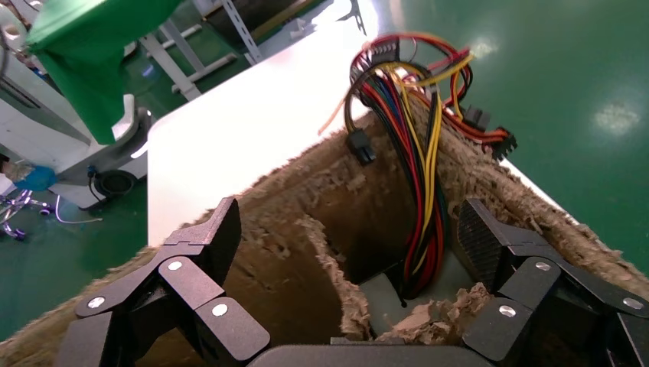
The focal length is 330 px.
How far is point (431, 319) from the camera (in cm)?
15.4
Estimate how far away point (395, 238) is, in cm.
26.2
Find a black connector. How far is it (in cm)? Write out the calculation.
Position in the image: (361, 149)
Endpoints: (353, 131), (368, 163)
Size in the image = √((368 − 353)² + (163 − 131)²) = 35 px
True size ≈ 2.0 cm
Distance from the camera = focal length × true size ÷ size in the image = 330 × 2.0 ÷ 35 = 18.9 cm
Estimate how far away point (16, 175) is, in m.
1.598
